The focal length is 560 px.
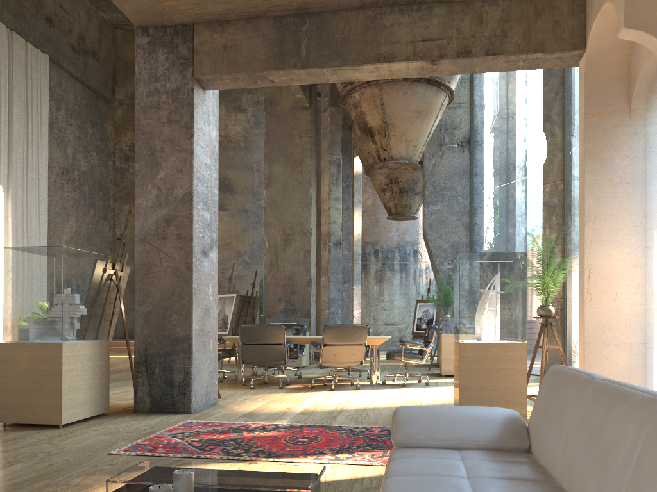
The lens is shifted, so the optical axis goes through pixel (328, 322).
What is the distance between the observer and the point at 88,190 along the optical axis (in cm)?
1870

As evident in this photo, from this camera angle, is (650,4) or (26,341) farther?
(26,341)

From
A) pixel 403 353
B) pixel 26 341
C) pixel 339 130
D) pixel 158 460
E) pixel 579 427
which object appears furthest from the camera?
pixel 26 341

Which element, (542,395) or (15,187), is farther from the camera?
(15,187)

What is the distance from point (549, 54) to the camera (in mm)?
5051

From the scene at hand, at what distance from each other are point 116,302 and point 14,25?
13.4 metres

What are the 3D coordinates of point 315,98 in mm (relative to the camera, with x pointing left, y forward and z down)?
(287, 12947, -5132)

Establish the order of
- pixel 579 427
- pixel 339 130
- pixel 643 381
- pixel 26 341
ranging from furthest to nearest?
pixel 26 341
pixel 339 130
pixel 643 381
pixel 579 427

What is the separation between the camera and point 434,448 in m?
2.35

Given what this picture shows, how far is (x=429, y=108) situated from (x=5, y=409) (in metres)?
7.73

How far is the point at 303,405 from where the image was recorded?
6.12 m

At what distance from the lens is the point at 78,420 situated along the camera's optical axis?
515 centimetres

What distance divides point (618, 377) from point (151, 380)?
4367 millimetres

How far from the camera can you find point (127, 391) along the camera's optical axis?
24.3ft

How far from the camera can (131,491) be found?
7.55 feet

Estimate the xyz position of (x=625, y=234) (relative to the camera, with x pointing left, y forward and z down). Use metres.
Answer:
(-2.62, 4.98, -0.78)

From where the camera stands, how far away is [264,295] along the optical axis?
496 inches

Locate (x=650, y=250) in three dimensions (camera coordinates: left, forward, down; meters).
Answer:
(-14.60, 25.59, -3.27)

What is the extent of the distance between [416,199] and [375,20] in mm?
9141

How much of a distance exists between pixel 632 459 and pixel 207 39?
5.53 m

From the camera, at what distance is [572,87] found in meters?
20.5

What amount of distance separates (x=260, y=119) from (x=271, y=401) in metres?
15.7

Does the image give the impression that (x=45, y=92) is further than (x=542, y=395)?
Yes
